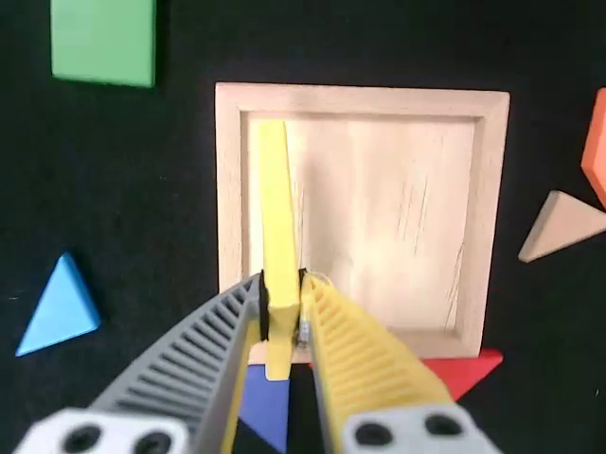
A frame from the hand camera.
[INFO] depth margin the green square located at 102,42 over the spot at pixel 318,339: 5.4 centimetres
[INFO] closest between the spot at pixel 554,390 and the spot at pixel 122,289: the spot at pixel 122,289
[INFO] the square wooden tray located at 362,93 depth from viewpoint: 17.2 centimetres
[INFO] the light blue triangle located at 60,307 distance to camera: 17.4 centimetres
